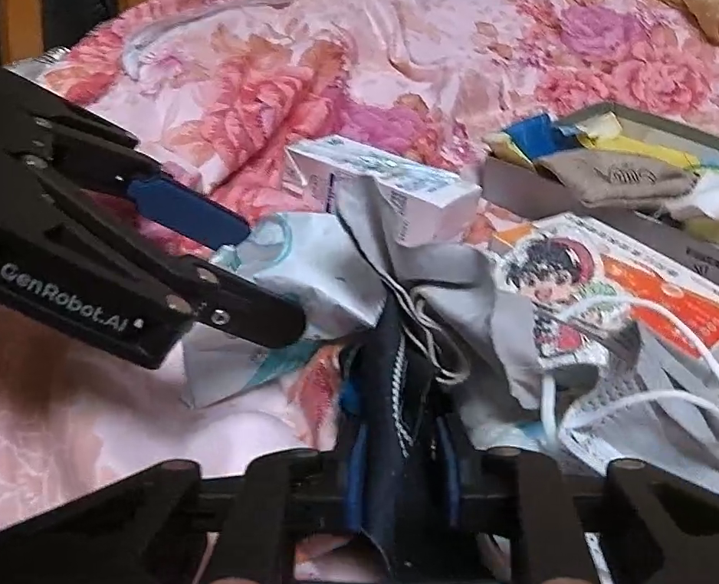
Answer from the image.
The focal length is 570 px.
Pixel (477, 15) and pixel (29, 190): which one is nearer to the camera?
pixel (29, 190)

I'd like to know which is nearer the camera: the dark navy sock seen at (395, 411) or pixel (152, 548).
pixel (152, 548)

farther from camera: pixel (589, 256) than pixel (103, 278)? Return a boolean.
true

Where along the depth axis is pixel (209, 230), counting from the camera? Use metres. Round it.
0.22 metres

